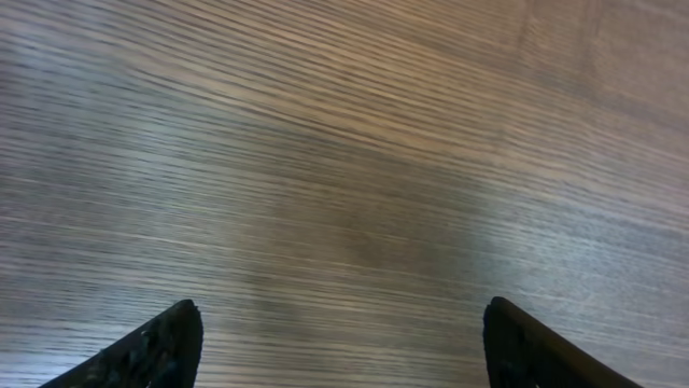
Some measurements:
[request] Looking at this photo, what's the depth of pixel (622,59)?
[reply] 175mm
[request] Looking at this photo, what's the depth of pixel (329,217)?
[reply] 149mm
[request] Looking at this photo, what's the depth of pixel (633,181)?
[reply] 178mm
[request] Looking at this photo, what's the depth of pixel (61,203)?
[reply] 129mm
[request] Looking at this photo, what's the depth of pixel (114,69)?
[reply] 132mm
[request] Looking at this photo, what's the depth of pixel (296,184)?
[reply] 146mm
